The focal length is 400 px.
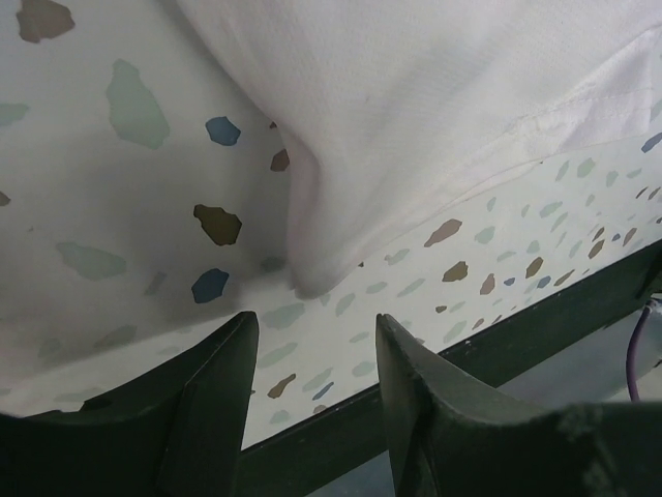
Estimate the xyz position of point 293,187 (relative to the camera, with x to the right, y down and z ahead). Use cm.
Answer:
(-1.4, -2.1, 13.0)

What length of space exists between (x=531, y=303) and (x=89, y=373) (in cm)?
28.1

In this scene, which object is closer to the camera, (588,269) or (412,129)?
(412,129)

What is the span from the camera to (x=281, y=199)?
0.436 feet

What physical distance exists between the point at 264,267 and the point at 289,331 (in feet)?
0.146

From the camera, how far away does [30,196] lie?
9.6 cm

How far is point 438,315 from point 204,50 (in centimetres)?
19.1

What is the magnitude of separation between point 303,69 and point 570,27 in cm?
10.7

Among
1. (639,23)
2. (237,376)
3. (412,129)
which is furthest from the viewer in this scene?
(639,23)

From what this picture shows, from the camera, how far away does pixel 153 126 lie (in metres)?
0.100

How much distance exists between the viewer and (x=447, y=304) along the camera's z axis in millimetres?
236

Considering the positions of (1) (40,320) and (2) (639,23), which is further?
(2) (639,23)

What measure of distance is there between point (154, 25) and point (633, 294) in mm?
467

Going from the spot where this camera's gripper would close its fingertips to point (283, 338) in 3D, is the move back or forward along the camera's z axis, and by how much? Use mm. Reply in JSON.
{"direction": "forward", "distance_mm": 33}

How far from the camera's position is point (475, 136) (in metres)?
0.157

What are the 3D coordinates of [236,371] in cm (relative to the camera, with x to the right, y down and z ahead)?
(-2.8, 3.3, 11.2)

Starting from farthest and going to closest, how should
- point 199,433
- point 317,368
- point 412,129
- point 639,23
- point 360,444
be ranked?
1. point 360,444
2. point 317,368
3. point 639,23
4. point 412,129
5. point 199,433

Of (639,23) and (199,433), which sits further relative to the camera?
(639,23)

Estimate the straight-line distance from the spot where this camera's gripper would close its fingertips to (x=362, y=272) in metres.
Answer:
0.039

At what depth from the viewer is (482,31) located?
128 mm

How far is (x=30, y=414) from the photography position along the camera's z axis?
0.142 meters

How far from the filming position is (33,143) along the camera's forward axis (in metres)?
0.090

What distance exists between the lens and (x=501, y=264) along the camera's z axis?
0.777 ft

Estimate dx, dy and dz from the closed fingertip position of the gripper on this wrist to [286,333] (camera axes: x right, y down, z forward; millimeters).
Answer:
(-15, 12, 32)

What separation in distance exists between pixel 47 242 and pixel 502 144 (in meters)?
0.164

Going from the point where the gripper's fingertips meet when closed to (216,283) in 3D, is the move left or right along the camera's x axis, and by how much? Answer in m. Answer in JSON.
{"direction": "left", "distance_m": 0.034}

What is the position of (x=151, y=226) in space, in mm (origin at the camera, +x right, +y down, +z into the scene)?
(-54, -7, 116)
